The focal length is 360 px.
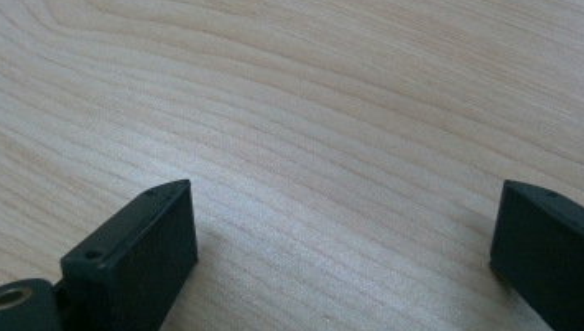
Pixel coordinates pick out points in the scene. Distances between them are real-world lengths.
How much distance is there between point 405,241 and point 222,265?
0.172 ft

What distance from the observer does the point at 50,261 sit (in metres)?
0.106

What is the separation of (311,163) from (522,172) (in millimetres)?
66

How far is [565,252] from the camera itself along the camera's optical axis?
0.063m

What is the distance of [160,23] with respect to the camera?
149mm

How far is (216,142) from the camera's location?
0.120 meters

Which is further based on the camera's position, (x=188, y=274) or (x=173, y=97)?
(x=173, y=97)

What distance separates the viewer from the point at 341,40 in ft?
0.454

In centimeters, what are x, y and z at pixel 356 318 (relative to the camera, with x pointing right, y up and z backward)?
(1.7, -4.0, -9.2)

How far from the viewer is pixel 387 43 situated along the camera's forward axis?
0.448ft

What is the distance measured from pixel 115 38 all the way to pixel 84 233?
0.262 ft

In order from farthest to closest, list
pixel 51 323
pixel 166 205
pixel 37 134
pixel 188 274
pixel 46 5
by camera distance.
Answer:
pixel 46 5 → pixel 37 134 → pixel 188 274 → pixel 166 205 → pixel 51 323

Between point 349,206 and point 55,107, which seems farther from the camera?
point 55,107

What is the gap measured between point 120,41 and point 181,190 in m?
0.094

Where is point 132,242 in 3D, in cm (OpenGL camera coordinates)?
(-2.7, -1.3, -6.2)

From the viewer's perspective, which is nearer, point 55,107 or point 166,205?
point 166,205

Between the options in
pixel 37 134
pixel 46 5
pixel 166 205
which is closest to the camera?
pixel 166 205

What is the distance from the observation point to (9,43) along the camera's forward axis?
149 mm

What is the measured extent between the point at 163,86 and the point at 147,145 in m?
0.025

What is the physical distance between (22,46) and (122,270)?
134mm

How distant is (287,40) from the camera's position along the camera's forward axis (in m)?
0.140

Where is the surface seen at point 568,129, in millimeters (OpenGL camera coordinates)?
(92, 12, -114)

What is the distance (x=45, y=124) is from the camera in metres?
0.129
